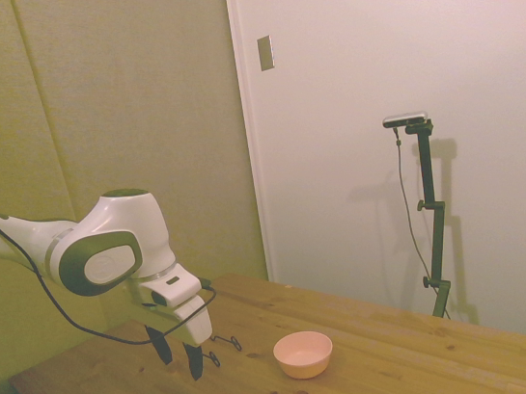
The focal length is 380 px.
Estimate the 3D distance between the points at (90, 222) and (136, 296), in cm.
14.4
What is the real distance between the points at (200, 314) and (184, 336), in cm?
5.1
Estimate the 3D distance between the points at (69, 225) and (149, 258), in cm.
12.1
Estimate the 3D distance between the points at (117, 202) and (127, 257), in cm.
8.2
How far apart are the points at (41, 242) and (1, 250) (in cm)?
4.9
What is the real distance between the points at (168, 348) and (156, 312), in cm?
11.9
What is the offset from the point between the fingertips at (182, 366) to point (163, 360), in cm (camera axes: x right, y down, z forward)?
-4.1, -0.6, 1.4
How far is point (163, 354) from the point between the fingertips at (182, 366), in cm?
4.6
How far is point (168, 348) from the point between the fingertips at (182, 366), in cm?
4.7
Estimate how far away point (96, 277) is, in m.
0.506
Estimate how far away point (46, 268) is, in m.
0.525
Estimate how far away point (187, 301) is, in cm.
59.3
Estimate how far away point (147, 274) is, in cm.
58.6
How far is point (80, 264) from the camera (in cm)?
49.2
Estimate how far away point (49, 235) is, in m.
0.543
